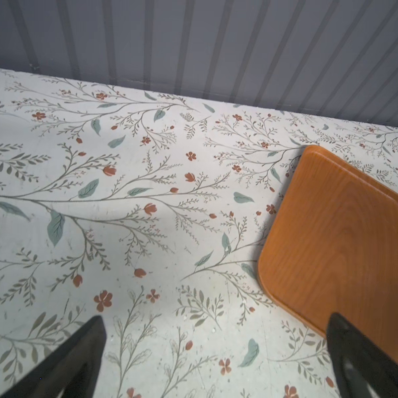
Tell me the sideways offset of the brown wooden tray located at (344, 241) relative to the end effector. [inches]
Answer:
7.5 inches to the right to line up with the brown wooden tray located at (344, 241).
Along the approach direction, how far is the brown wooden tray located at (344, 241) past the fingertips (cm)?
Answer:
The brown wooden tray located at (344, 241): 20.4 centimeters.
